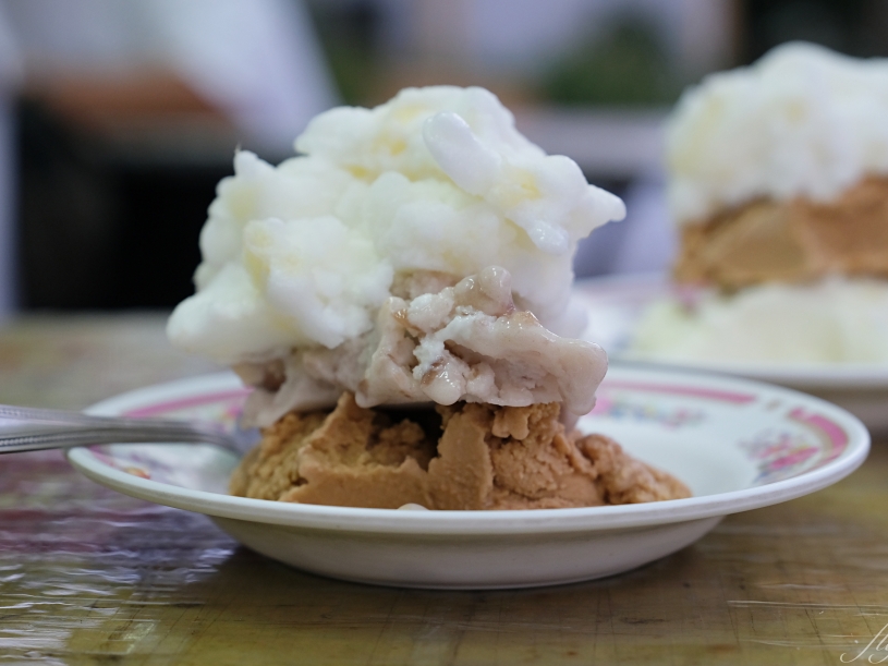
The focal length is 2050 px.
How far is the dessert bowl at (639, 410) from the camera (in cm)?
42.8
